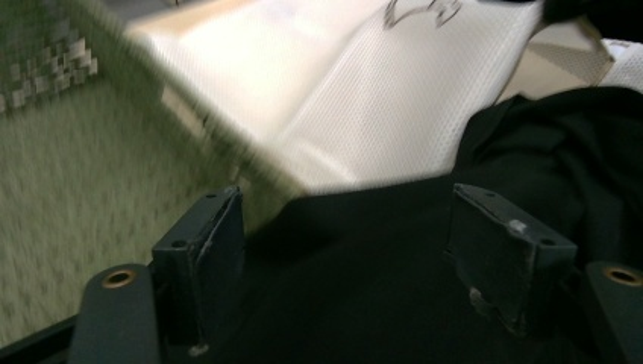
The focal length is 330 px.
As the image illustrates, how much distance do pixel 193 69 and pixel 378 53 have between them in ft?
0.632

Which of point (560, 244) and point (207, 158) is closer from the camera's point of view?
point (560, 244)

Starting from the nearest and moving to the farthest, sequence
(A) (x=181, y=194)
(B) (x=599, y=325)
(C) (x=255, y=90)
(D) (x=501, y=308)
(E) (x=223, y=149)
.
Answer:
1. (B) (x=599, y=325)
2. (D) (x=501, y=308)
3. (E) (x=223, y=149)
4. (A) (x=181, y=194)
5. (C) (x=255, y=90)

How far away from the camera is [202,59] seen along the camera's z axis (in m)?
0.360

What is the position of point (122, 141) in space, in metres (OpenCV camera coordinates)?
(-0.182, -0.037, 0.299)

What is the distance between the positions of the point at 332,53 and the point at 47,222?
0.330 metres

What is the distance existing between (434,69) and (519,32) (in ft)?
0.234

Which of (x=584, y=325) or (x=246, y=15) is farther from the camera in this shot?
(x=246, y=15)

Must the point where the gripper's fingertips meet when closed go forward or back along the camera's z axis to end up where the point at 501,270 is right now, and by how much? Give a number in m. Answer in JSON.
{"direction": "back", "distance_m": 0.038}

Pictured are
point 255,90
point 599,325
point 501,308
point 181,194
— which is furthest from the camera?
point 255,90

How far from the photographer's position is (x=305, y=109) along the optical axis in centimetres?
33.4

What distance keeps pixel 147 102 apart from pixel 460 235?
280 millimetres

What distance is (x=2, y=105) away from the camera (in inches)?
11.88

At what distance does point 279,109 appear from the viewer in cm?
34.0

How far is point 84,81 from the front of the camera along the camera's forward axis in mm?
331

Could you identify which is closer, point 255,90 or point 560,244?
point 560,244

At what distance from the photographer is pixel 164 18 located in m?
0.396

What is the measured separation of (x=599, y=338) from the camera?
5.3 cm

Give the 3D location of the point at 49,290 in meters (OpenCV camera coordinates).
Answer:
(-0.190, 0.075, 0.228)

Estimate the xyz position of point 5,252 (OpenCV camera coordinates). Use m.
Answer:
(-0.230, 0.051, 0.238)

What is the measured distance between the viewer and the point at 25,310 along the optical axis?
0.220 metres

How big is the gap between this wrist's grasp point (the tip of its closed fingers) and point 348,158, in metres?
0.195

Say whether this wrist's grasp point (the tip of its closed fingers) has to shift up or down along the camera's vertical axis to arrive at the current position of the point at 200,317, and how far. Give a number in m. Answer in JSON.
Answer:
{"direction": "down", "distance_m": 0.021}

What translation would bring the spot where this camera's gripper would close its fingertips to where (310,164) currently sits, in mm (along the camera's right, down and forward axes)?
(-20, -24, 186)

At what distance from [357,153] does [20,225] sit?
276mm

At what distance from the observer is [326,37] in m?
0.420

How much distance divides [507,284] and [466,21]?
0.285 m
